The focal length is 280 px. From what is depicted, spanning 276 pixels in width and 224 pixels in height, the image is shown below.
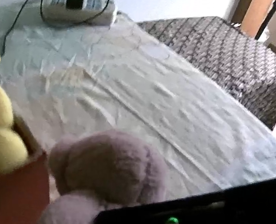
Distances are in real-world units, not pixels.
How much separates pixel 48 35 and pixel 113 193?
494mm

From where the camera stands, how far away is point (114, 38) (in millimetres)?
578

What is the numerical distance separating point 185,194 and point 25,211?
0.201 m

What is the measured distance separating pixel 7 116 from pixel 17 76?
27.4 centimetres

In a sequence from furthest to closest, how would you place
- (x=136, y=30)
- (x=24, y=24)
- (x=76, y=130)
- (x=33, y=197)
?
(x=136, y=30)
(x=24, y=24)
(x=76, y=130)
(x=33, y=197)

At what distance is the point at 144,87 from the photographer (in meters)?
0.470

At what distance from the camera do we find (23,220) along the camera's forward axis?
0.191 meters

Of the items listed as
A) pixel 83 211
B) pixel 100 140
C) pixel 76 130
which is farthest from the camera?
pixel 76 130

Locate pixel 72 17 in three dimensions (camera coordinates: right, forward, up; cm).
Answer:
(-14.0, 58.8, 21.3)

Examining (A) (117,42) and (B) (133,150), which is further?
(A) (117,42)

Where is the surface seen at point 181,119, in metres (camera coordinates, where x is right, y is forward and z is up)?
(0.067, 0.431, -0.010)

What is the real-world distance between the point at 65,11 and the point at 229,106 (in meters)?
0.394

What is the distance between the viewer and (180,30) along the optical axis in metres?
1.018

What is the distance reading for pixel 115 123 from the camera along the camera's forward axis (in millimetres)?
392

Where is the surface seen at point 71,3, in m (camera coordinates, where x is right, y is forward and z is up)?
(-0.138, 0.569, 0.240)

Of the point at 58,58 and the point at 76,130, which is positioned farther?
the point at 58,58

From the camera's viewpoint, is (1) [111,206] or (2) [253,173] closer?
(1) [111,206]

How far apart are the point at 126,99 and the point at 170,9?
2.417 feet

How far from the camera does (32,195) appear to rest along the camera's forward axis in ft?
0.600

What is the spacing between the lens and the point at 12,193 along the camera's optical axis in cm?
16.3

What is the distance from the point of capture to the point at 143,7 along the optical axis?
944 millimetres

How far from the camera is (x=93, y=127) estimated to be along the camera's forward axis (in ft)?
1.234

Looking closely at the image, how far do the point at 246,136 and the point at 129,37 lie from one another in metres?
0.319
